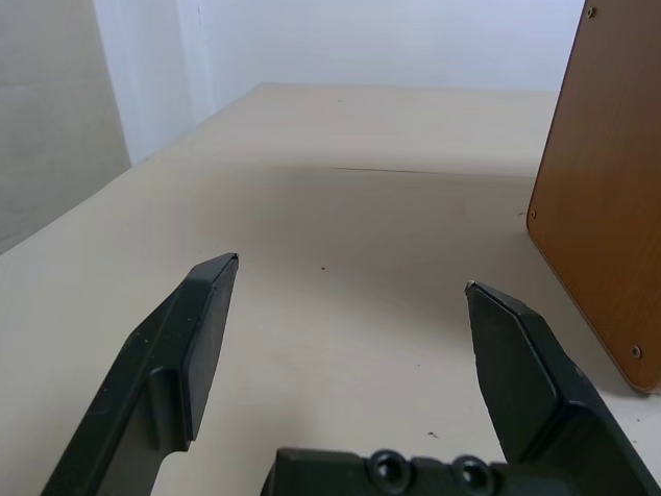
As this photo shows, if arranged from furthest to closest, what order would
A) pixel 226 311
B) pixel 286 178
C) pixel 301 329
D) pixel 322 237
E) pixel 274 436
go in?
pixel 286 178 > pixel 322 237 > pixel 301 329 > pixel 274 436 > pixel 226 311

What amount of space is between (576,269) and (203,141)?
1.329 ft

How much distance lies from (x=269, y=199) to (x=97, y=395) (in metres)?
0.269

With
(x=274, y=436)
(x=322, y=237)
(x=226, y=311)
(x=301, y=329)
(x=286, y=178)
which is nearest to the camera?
(x=226, y=311)

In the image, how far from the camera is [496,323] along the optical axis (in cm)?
9.2

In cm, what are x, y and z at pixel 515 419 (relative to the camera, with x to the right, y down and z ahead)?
(3.6, 3.4, 8.0)

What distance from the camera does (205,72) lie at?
73.4 cm

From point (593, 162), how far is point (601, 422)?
0.179 meters

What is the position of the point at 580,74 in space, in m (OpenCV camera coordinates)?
(0.133, -0.093, 0.218)

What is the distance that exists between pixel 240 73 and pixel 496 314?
2.382ft

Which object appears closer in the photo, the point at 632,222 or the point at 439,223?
the point at 632,222

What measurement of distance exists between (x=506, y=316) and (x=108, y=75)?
658mm

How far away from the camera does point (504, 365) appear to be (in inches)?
3.40

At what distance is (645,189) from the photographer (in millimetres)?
167

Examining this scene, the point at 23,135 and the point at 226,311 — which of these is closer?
the point at 226,311

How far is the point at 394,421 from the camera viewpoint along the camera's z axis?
156 mm

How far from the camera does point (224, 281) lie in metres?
0.093

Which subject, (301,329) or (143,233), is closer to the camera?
(301,329)

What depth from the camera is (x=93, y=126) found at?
0.560m

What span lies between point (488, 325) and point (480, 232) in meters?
0.193

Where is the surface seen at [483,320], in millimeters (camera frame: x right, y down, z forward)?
(37, 18, 99)

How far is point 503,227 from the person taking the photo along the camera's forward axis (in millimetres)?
280

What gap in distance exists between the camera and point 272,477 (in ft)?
0.189
